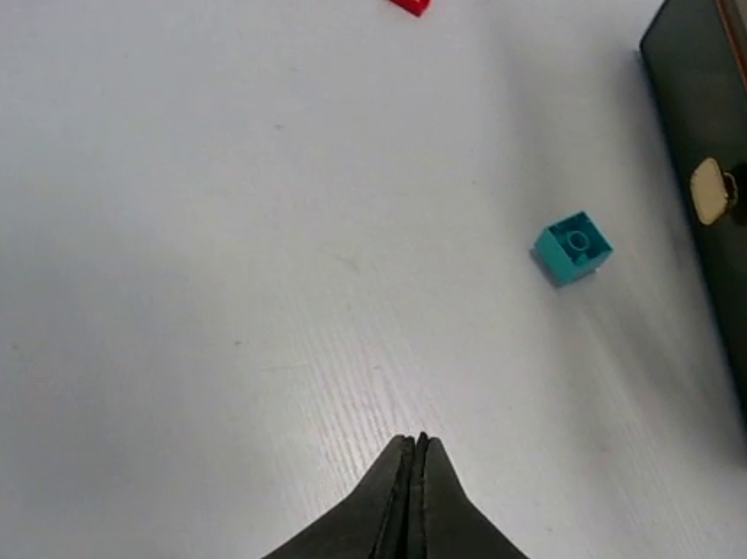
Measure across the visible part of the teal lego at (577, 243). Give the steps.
Actual size ≈ 3.9 cm
Opposite edges: (545, 266), (597, 230)
Size in pixels = √((597 − 545)² + (266 − 230)²) = 63 px
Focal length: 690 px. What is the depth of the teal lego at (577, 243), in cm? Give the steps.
Distance from the camera = focal length × actual size / size in pixels = 690 × 3.9 / 63 = 42.7 cm
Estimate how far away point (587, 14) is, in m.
0.522
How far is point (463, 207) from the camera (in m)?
0.423
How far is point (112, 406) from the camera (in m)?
0.326
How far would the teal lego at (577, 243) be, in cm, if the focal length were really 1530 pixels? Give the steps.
Distance from the camera = focal length × actual size / size in pixels = 1530 × 3.9 / 63 = 94.7 cm
